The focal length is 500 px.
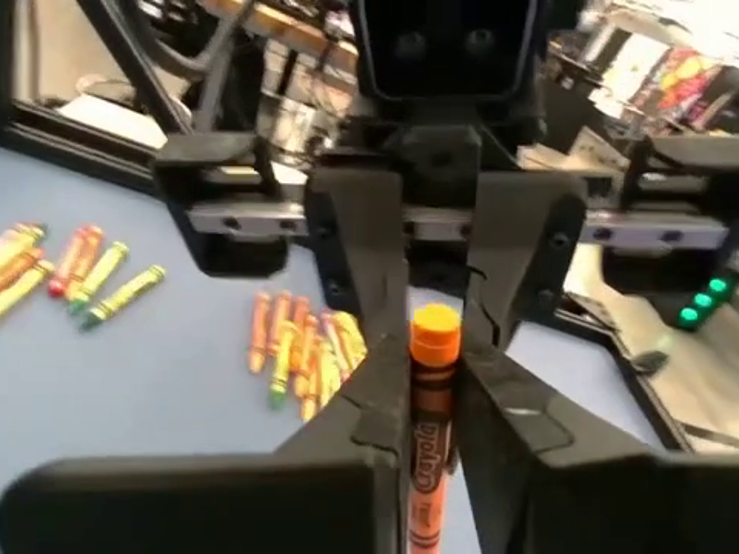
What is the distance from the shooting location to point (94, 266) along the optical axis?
1.304 feet

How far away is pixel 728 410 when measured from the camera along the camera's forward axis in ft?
8.354

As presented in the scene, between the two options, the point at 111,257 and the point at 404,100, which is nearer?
the point at 404,100

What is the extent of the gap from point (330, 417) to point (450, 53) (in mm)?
117

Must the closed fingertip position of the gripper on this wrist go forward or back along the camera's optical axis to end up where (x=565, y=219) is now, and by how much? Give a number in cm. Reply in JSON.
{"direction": "forward", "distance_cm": 3.3}

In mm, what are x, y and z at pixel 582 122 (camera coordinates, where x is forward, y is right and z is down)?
(5120, 2212, -1604)

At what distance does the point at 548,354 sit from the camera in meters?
0.562

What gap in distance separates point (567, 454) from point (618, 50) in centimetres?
577.9

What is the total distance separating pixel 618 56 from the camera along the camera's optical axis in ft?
15.811

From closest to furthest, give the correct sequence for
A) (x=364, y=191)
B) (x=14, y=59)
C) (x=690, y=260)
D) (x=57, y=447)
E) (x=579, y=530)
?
1. (x=579, y=530)
2. (x=364, y=191)
3. (x=690, y=260)
4. (x=57, y=447)
5. (x=14, y=59)

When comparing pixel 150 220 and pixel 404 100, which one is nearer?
pixel 404 100

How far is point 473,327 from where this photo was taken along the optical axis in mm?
129

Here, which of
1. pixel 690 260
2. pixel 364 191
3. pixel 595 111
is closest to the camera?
pixel 364 191

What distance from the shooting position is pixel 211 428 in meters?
0.325

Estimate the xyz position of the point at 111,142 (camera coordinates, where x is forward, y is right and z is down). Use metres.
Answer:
(0.528, -0.273, -0.143)

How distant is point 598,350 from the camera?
61.7 centimetres

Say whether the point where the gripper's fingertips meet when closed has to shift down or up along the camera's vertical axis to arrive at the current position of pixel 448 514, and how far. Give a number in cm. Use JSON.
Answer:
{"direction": "down", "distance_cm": 14.5}

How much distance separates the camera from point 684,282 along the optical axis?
0.173m

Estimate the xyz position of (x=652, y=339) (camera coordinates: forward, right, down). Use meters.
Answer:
(2.865, 1.638, 0.361)

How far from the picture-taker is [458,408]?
0.092 meters

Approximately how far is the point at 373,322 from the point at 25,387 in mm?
266

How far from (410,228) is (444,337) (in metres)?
0.081

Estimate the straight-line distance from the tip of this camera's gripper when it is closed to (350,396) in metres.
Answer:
0.038

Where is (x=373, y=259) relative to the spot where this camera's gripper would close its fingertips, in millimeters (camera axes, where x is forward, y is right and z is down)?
(33, -11, -23)

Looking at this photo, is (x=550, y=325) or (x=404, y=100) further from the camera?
(x=550, y=325)

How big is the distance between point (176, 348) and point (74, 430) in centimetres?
9.0

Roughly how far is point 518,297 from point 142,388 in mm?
271
